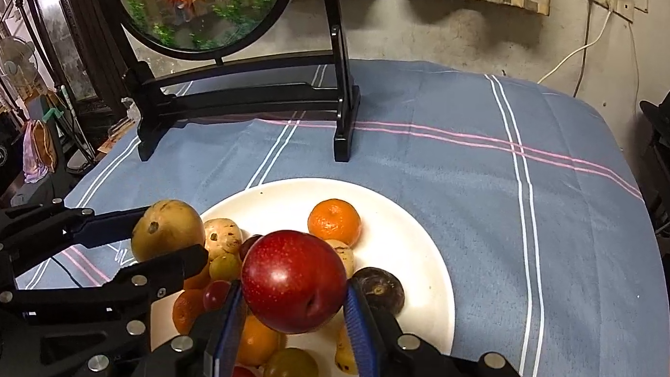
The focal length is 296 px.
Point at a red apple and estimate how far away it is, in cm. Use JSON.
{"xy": [293, 281], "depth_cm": 10.0}
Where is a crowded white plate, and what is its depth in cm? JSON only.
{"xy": [421, 264], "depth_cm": 21.7}
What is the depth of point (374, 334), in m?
0.083
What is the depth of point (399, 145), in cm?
33.1
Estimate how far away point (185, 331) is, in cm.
20.9
